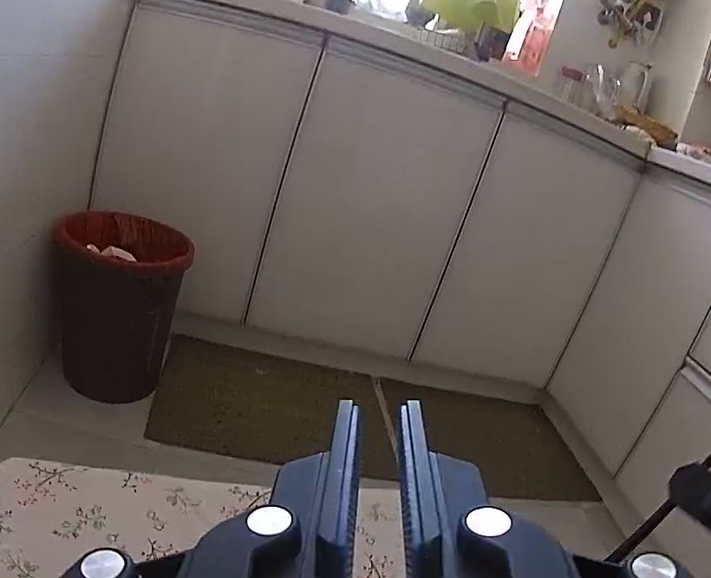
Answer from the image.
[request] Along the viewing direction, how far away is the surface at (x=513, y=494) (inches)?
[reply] 40.9 in.
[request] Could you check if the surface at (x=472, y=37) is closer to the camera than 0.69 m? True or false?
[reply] False.
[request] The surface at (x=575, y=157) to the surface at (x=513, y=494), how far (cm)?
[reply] 75.9 cm.
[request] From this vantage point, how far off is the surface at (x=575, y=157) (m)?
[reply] 1.122 m.
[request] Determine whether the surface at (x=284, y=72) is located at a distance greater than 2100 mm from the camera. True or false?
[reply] False.
